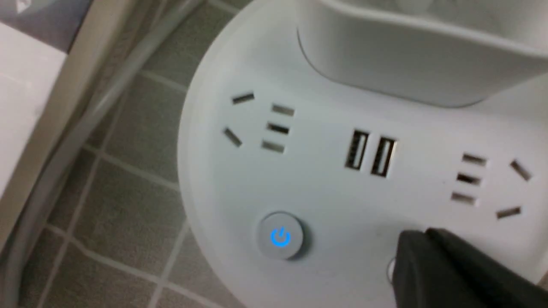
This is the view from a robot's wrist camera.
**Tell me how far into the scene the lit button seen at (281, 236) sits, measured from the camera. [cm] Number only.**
12.7

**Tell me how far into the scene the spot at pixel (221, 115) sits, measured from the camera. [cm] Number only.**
13.2

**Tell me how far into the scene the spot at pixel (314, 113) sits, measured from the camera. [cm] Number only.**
12.9

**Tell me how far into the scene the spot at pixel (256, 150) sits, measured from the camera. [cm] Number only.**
13.0

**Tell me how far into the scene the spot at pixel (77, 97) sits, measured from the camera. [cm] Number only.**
14.3

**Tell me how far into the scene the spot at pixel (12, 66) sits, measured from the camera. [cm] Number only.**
13.4

